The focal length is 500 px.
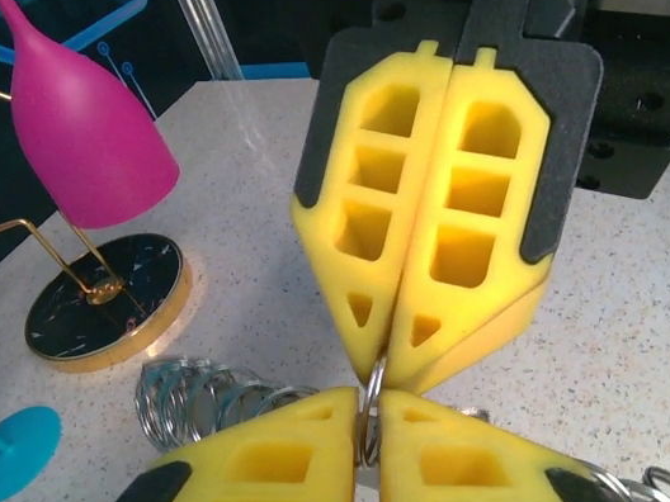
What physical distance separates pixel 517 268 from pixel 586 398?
10.93 inches

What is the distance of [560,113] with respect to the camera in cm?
8.4

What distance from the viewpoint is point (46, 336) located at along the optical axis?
0.453m

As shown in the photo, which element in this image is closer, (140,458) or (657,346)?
(657,346)

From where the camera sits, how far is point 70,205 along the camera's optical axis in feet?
1.060

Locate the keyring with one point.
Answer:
(372, 388)

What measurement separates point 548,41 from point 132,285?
455 mm

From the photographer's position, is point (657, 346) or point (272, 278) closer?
point (657, 346)

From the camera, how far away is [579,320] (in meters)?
0.350

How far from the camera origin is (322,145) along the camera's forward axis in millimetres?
98

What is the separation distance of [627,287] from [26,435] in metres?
0.480

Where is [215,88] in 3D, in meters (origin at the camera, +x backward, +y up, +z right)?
(-0.804, 0.266, -0.195)

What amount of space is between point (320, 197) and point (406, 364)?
0.117ft

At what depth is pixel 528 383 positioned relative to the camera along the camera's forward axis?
329 mm

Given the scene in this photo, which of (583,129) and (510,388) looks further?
(510,388)

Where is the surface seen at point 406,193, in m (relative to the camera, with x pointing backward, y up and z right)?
(-0.091, 0.011, 0.013)

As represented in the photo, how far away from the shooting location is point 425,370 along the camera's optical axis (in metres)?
0.090

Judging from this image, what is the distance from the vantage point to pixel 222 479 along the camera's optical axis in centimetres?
6.2
